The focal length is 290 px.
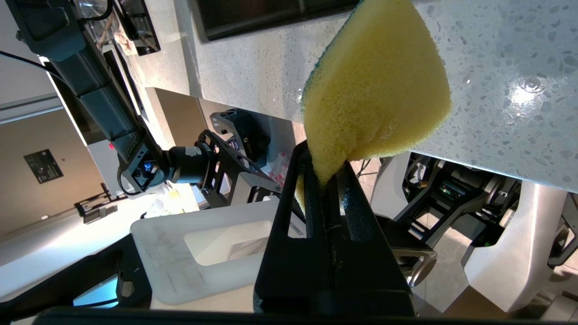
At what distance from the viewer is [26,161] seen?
3.06 m

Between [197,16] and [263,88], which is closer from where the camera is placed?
[263,88]

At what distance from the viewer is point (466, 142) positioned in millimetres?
180

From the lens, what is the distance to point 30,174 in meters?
3.10

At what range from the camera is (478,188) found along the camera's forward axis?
0.87m

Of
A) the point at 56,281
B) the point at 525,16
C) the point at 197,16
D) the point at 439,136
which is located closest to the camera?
the point at 525,16

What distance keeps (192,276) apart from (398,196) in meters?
0.96

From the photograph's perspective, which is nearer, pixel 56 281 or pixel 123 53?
pixel 56 281

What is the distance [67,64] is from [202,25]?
24.5cm

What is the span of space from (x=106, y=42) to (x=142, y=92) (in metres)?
0.24

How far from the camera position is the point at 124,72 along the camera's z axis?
133.5cm

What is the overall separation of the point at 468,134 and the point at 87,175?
4091mm

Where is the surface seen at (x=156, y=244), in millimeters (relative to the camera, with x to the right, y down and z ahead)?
(-157, 102, 347)

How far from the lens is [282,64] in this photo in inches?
12.50

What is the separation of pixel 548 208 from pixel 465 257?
35.3cm

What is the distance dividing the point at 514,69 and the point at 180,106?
142.4cm

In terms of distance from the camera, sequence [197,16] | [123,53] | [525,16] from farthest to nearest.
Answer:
[123,53]
[197,16]
[525,16]

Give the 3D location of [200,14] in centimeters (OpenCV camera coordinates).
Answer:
(-13.8, -23.2, 46.3)

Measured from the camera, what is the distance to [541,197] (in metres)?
0.70

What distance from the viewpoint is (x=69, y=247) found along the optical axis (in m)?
3.08

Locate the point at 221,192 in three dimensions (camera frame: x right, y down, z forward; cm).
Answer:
(-15.8, 8.0, 70.3)

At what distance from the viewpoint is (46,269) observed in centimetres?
284.3

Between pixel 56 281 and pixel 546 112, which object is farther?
pixel 56 281
